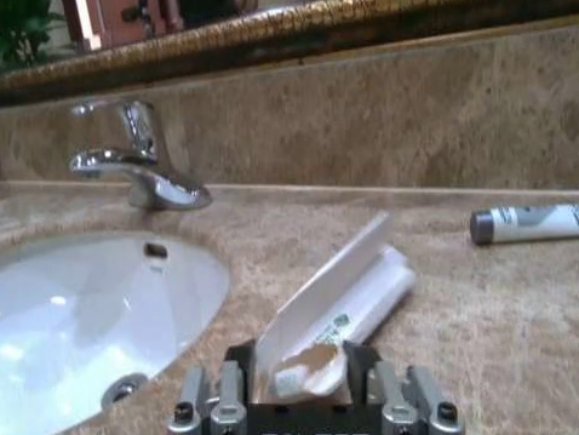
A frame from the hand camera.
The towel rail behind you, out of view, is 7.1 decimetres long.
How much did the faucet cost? Can't tell from the photo.
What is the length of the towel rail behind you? The towel rail is 7.1 decimetres long.
How far does pixel <30, 24> lie from the point of view of this shot in centimeters? 102.3 cm
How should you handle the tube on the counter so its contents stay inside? Gently, without squeezing it hard.
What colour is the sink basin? The sink basin is white.
